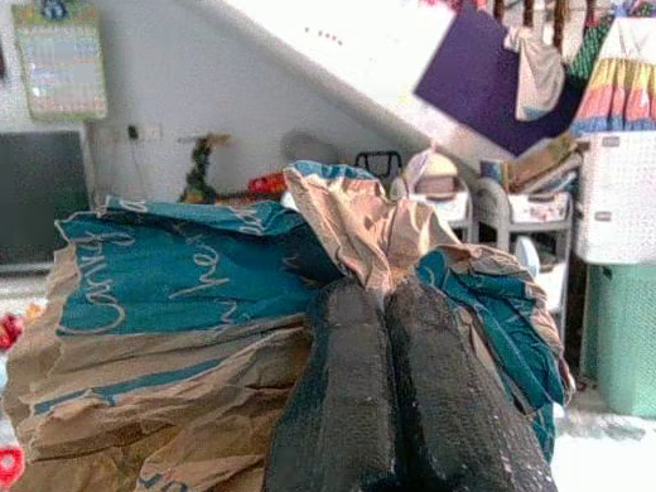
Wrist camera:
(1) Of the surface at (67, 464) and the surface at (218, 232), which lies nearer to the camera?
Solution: surface at (67, 464)
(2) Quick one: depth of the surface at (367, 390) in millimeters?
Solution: 63
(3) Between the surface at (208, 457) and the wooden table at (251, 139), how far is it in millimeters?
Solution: not in view
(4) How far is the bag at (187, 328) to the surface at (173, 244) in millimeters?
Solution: 22
